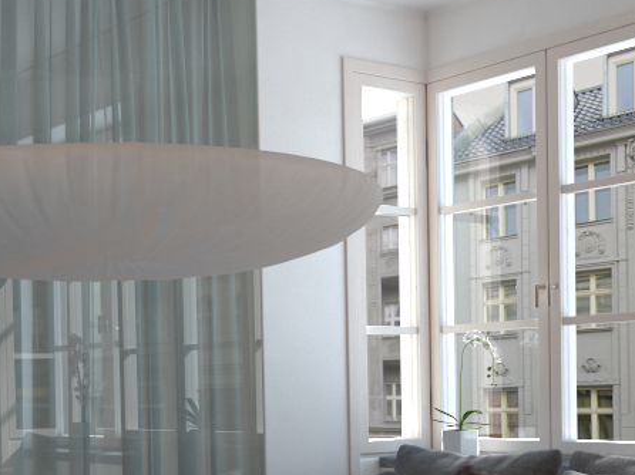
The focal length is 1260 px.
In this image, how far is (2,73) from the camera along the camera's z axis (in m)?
4.54

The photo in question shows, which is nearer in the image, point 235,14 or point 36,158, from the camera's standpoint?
point 36,158

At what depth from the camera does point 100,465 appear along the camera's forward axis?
15.1 ft

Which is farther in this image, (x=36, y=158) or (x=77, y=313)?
(x=77, y=313)

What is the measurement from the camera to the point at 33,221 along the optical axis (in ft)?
9.24

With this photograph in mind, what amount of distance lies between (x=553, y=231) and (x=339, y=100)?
1.07 metres

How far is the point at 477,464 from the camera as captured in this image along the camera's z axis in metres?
4.65

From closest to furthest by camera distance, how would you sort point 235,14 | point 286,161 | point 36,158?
point 36,158, point 286,161, point 235,14

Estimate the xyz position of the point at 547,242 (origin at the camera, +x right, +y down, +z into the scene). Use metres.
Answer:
(0.94, 0.03, 5.25)

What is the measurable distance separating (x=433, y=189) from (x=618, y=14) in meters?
1.14

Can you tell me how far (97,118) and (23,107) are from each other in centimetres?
30

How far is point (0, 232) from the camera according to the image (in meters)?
2.87

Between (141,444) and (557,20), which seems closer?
(141,444)

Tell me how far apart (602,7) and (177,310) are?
203 cm

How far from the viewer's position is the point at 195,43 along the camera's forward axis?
16.7ft

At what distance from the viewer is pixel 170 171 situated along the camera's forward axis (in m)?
2.74

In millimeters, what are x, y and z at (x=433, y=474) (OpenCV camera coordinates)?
(444, 899, 4747)

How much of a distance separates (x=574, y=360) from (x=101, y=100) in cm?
3668

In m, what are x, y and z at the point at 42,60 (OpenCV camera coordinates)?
(-0.99, -0.63, 4.65)

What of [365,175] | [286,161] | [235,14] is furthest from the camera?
[235,14]

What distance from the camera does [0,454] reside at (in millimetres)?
4349

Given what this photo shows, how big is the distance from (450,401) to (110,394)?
38.4 m

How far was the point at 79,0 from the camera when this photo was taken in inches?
188
